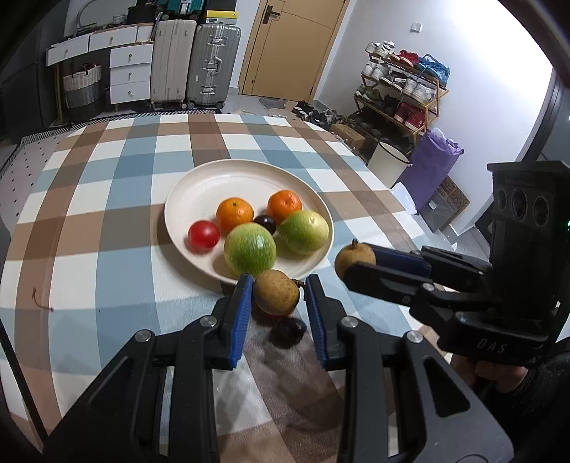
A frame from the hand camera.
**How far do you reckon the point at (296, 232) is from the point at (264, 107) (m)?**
Approximately 2.24 m

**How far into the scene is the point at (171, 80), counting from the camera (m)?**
Approximately 1.37 m

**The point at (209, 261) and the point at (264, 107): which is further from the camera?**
The point at (264, 107)

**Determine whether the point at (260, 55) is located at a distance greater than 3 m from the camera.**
No

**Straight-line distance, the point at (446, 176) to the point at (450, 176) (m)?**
Approximately 0.14 m

